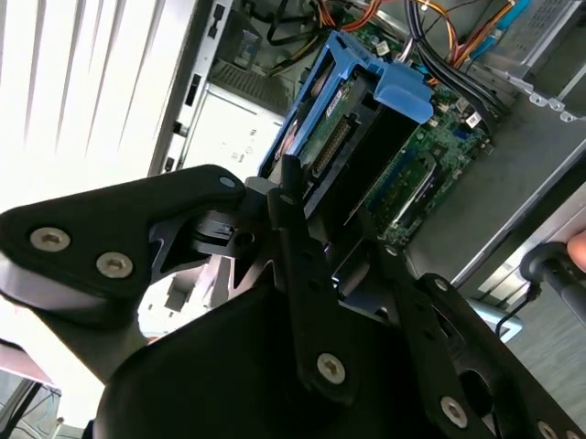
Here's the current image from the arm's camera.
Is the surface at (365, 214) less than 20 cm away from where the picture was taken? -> yes
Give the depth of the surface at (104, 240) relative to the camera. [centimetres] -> 7.3 cm
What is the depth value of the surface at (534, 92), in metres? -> 0.295 m
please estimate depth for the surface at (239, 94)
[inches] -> 12.0 in
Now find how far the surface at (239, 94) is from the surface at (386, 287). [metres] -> 0.247 m
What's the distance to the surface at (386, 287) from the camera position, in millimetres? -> 103 mm
